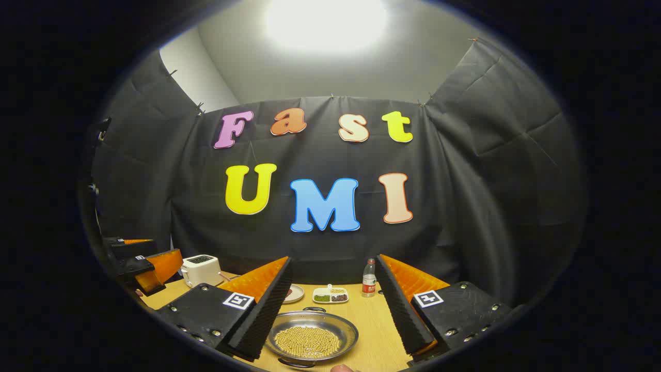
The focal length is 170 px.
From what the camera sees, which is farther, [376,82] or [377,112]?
[376,82]

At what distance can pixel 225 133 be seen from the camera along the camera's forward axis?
895 millimetres

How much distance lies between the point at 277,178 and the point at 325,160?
291mm

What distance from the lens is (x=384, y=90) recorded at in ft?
7.432

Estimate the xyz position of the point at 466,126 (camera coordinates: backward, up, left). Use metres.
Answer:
(-0.651, 0.410, -0.770)

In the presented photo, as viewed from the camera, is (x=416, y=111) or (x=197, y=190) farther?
(x=416, y=111)

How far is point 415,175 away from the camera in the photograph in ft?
2.868

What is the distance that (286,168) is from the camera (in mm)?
892

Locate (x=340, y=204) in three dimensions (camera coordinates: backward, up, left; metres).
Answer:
(-0.845, -0.086, -0.047)

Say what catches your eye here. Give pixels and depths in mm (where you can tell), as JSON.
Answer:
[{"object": "divided dish", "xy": [330, 295], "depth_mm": 618}, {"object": "bottle", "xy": [368, 277], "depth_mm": 613}, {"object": "toaster", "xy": [202, 269], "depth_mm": 479}, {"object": "pot", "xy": [312, 337]}, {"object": "wooden table", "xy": [379, 322]}]

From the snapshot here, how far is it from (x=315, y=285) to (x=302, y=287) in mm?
72

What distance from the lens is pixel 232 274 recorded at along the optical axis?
747 millimetres

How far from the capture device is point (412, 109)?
102.0cm

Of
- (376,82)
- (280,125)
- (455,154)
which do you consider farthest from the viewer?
(376,82)

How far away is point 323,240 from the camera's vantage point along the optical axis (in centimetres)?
81.2

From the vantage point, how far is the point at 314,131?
3.112 feet

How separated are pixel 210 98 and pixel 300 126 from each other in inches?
93.66

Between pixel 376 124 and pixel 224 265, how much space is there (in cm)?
137.6
